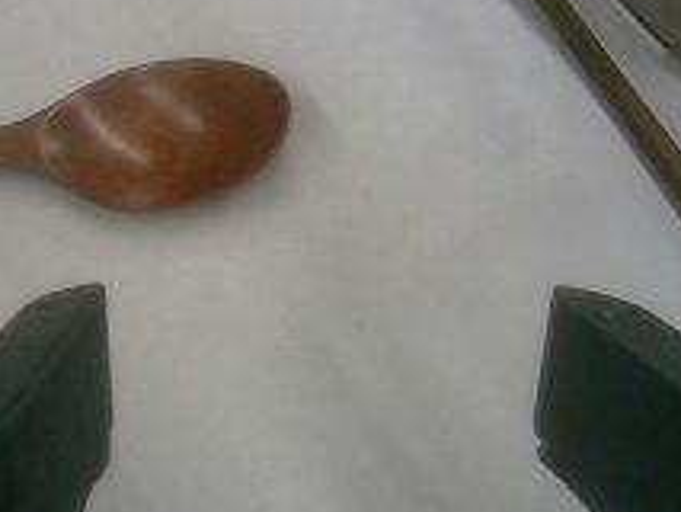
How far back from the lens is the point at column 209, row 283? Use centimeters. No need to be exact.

Relative to the camera, the point at column 209, row 283 sits at a depth of 18 centimeters.

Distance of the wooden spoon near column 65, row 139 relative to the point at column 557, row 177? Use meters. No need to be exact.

The point at column 557, row 177 and the wooden spoon near column 65, row 139 are 0.13 meters apart.

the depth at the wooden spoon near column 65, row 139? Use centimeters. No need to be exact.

The estimated depth of the wooden spoon near column 65, row 139 from the camera is 17 centimeters.

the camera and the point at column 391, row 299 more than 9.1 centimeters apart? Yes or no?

Yes

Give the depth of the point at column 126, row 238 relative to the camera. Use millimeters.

The point at column 126, row 238 is at a depth of 182 millimeters.

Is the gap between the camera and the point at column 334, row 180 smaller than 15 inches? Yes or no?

Yes

